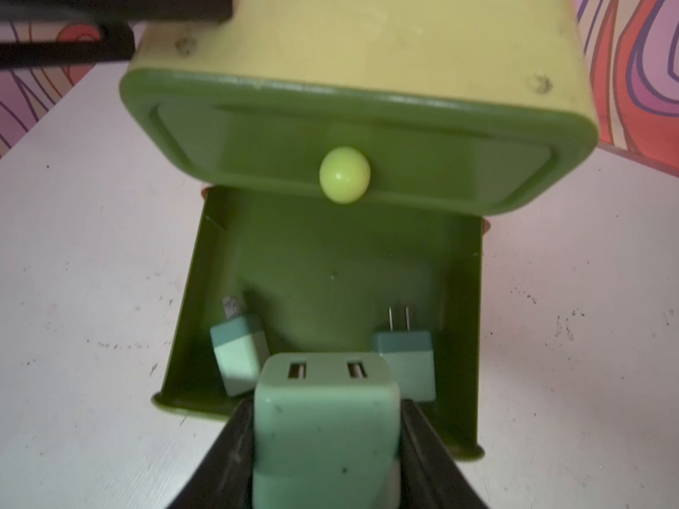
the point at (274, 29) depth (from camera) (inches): 4
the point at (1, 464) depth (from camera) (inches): 10
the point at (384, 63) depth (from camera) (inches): 4
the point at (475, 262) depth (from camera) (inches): 8
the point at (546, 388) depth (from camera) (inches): 11
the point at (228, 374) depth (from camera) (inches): 7
